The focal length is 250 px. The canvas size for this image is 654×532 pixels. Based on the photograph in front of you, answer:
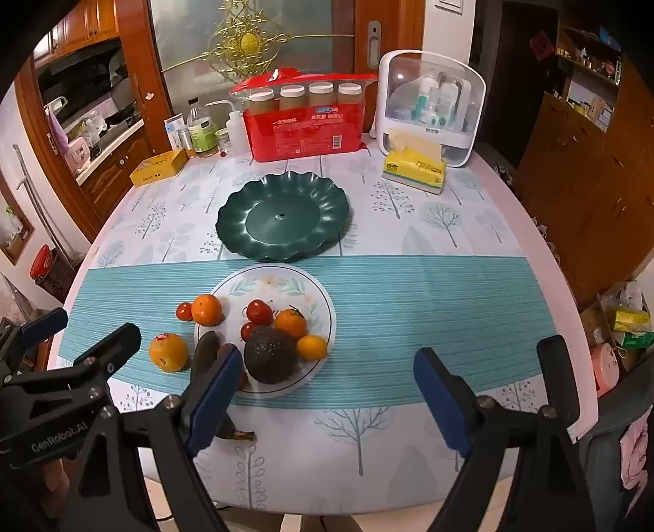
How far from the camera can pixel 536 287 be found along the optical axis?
0.350m

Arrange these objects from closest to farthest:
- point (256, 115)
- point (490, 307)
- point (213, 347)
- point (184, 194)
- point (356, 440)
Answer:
point (356, 440) < point (213, 347) < point (490, 307) < point (256, 115) < point (184, 194)

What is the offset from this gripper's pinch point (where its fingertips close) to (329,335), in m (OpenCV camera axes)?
(0.001, 0.033, 0.192)

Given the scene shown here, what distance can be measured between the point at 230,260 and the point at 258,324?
0.141m

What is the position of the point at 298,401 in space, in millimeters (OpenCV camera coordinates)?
(-36, 143, 274)

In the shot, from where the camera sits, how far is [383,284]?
36.4 cm

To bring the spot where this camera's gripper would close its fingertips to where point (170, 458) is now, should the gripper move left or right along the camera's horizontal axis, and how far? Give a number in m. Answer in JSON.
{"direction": "left", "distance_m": 0.046}

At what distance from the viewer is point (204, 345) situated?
0.284 meters

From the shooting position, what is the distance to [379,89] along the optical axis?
0.459m

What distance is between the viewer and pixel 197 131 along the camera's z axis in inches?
21.83

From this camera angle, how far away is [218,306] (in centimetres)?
32.1

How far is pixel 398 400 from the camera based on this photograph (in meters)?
0.270

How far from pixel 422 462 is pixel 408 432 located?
4.5 centimetres

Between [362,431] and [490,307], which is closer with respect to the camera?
[362,431]

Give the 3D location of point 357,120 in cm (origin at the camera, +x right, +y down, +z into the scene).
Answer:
(7.1, -38.9, 51.0)

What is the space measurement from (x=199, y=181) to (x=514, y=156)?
3169 millimetres

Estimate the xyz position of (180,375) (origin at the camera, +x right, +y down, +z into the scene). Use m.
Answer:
(-0.205, 0.130, 0.286)

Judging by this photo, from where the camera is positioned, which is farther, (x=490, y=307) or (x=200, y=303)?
(x=490, y=307)

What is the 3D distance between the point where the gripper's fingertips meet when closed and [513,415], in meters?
0.095

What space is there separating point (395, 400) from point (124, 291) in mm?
502

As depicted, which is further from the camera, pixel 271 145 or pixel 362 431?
pixel 271 145

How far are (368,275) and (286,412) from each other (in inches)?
8.90

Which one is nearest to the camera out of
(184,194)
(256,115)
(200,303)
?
(200,303)

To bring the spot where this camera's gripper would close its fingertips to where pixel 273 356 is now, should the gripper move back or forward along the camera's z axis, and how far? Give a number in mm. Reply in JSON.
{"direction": "forward", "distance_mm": 127}

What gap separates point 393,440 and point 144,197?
0.797 meters

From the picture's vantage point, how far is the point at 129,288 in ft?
1.208

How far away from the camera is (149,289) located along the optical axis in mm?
366
